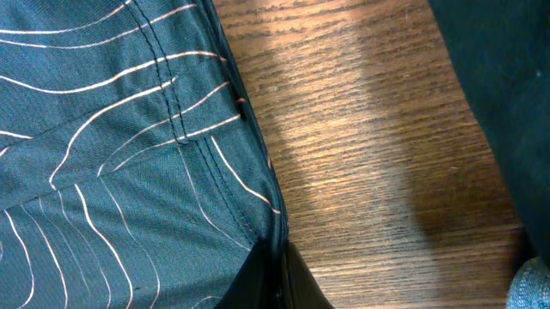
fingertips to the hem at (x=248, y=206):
0.019 m
